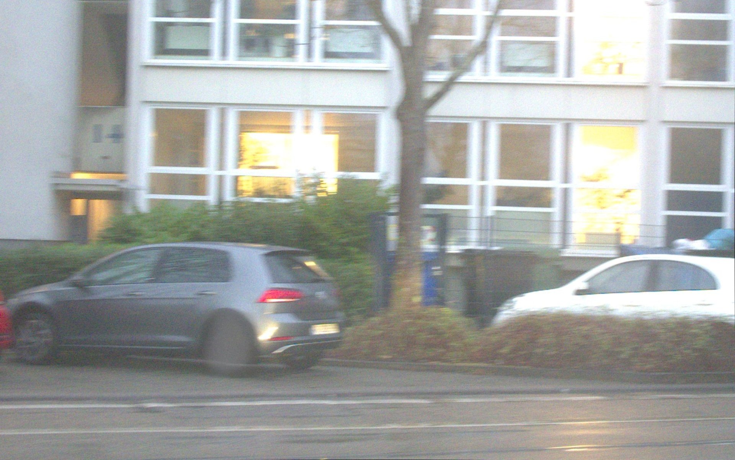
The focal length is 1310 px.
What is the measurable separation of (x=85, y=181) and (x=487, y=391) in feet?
50.7

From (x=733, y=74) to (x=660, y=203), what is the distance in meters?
4.20

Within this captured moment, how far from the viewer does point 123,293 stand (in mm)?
14766

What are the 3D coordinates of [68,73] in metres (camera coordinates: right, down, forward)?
(-6.16, -3.12, 27.20)

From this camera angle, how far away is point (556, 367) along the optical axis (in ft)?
49.4

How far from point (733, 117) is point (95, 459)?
22362 millimetres

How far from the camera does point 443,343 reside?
638 inches

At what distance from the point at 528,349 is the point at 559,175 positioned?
60.3 ft

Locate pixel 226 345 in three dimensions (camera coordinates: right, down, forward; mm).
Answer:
(-1491, 1285, 14158)

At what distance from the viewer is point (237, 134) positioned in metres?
33.0

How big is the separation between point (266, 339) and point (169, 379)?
114cm

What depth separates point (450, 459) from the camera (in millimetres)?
8803

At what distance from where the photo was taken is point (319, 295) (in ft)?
47.0

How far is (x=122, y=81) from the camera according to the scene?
32109 millimetres

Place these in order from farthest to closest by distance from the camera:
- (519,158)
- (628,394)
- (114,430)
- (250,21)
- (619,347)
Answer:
(519,158) → (250,21) → (619,347) → (628,394) → (114,430)

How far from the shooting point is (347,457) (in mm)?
8742

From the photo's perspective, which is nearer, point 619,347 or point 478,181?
point 619,347

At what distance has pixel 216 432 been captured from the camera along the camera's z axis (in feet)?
32.1

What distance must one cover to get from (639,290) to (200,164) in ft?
41.3

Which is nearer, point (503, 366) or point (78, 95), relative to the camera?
point (503, 366)

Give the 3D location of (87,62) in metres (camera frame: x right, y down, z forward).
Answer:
(-6.02, -3.51, 28.48)

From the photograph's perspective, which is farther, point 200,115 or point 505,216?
point 200,115

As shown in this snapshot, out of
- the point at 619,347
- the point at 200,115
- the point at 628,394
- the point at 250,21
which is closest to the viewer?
the point at 628,394
